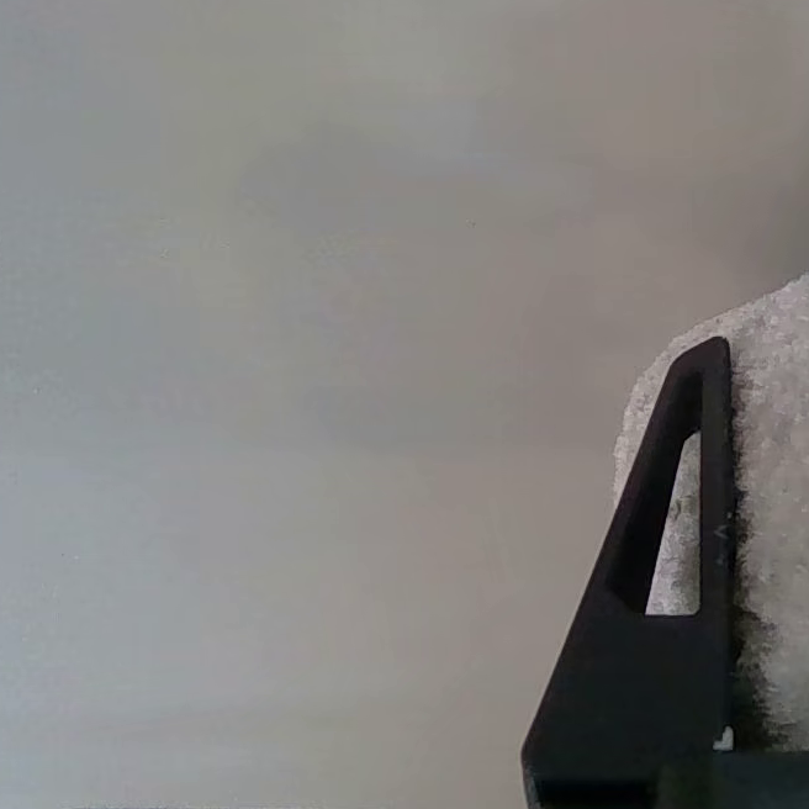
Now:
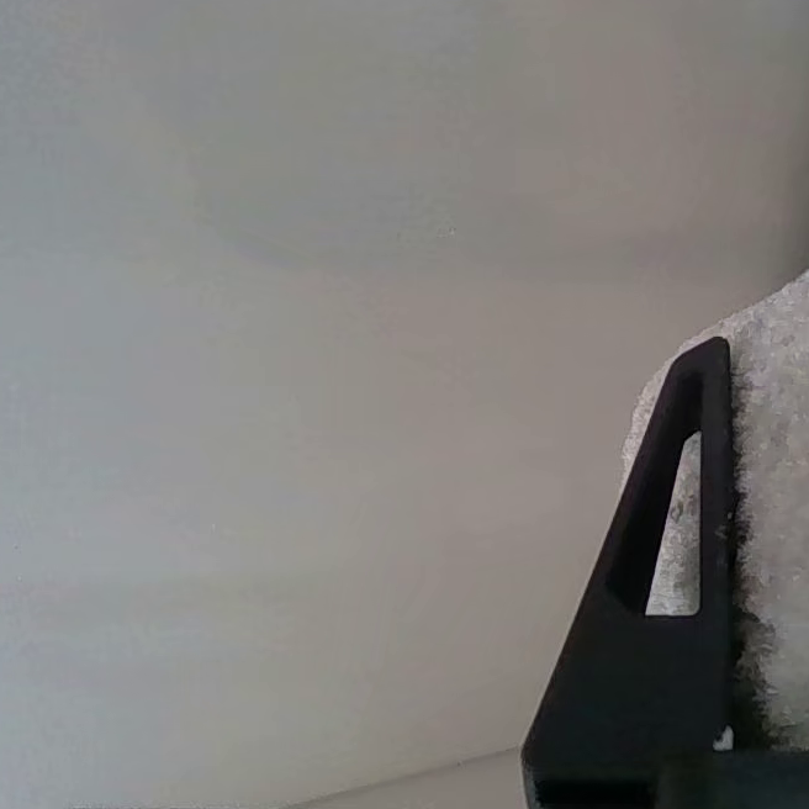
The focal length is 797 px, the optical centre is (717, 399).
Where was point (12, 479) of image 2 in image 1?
[84, 625]
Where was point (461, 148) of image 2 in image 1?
[529, 356]
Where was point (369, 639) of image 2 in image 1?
[394, 757]
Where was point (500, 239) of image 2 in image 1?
[556, 425]
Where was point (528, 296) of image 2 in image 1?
[577, 469]
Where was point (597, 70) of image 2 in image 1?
[657, 294]
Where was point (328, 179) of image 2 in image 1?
[406, 383]
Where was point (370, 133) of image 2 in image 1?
[448, 347]
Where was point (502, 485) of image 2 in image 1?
[537, 623]
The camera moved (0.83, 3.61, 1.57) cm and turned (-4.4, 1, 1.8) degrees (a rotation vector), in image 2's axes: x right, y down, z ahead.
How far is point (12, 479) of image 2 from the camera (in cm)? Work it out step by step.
Match in image 1: (84, 625)
Lens distortion: too large to triangulate
Depth by eye ≈ 24.2 cm
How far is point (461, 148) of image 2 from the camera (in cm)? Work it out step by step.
Match in image 1: (529, 356)
Lens distortion: small
Without the rotation = (529, 356) rotated by (4.4, -1, -1.8) degrees = (511, 300)
Parallax in y = 300 - 148 = 152 px
Pixels from centre = 300 - 399 = -99 px
Depth = (focal length * move down - pixels from centre * move ahead) / parallax = (797 * 3.61 - (-99) * 1.57) / 152 = (2877.17 - (-155.43)) / 152 = 3032.6 / 152 = 20.0 cm
